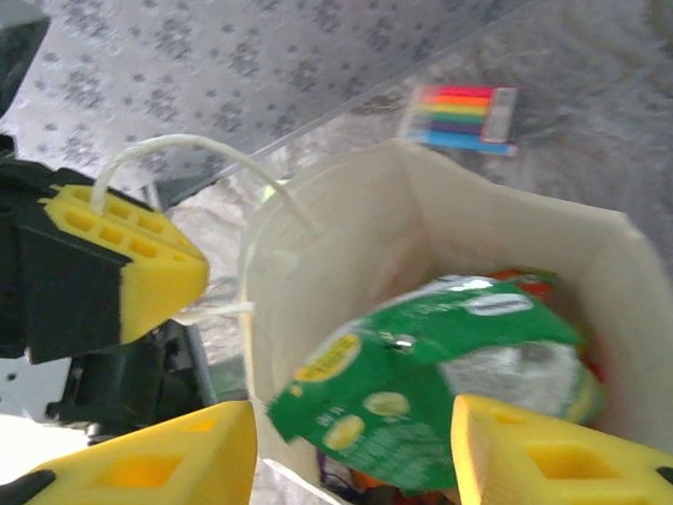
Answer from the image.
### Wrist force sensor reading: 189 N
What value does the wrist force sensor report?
189 N

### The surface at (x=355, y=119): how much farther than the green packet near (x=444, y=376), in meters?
0.417

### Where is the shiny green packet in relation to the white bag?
The green packet is inside the white bag.

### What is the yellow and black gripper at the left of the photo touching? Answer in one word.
Handle

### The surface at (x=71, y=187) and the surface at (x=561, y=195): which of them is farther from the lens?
surface at (x=561, y=195)

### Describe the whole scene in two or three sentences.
Yellow gripper fingers are in view around an open white bag with rope-like handles, which has a shiny green packet and other items inside. A small pack of rainbow-coloured items lies on a grey marbled surface nearby. Behind that is a pale surface with a dark floral pattern, and another black and yellow gripper is at the left.

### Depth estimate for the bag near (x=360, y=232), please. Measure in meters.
0.309

